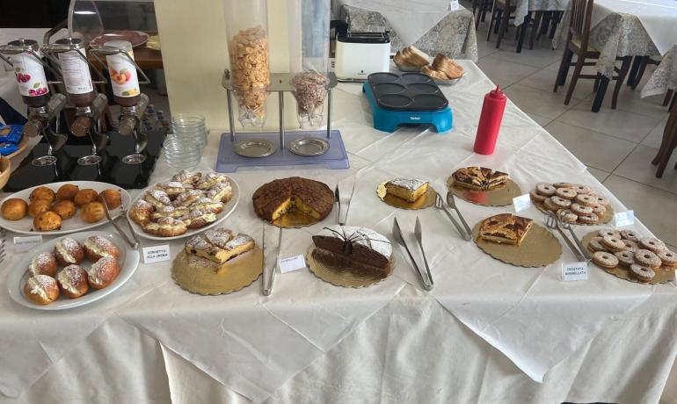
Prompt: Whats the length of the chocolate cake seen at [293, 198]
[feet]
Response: 0.8

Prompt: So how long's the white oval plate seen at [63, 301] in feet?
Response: 1.2

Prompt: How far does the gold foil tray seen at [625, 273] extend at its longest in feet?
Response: 0.9

